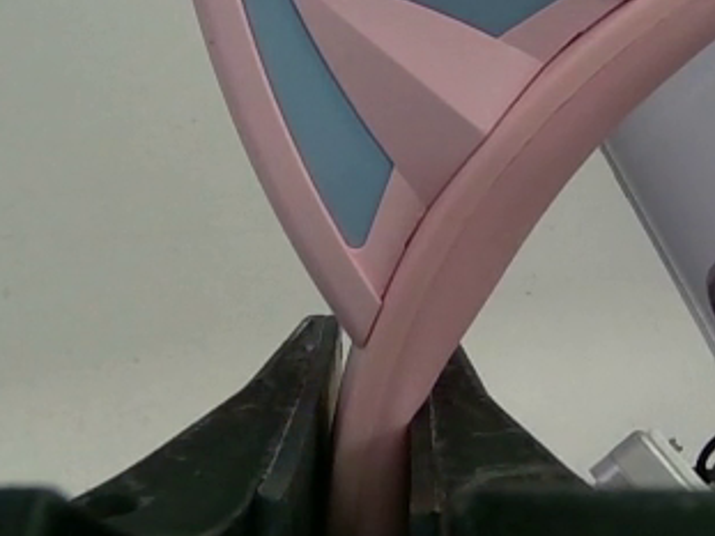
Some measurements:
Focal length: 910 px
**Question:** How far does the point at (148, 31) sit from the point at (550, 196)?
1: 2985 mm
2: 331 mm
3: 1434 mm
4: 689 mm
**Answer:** 4

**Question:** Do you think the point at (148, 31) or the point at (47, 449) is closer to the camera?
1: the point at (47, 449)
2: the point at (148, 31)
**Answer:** 1

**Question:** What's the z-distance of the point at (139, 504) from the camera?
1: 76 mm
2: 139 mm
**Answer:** 1

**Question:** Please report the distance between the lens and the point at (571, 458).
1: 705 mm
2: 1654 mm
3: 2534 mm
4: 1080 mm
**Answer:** 1

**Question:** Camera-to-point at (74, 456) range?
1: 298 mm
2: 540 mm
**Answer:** 2

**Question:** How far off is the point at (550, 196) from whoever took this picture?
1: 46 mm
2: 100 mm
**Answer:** 2

